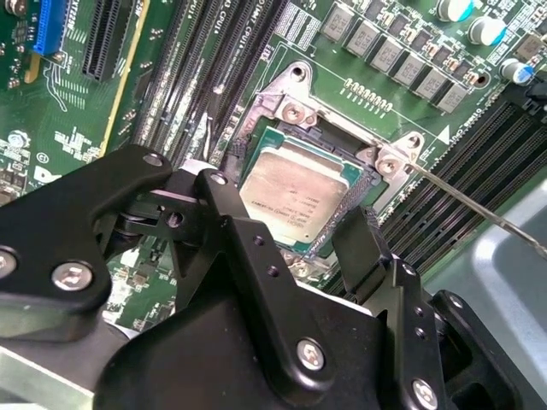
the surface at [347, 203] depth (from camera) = 6.0 inches
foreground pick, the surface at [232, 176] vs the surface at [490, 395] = the surface at [490, 395]
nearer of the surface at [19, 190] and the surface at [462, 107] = the surface at [462, 107]
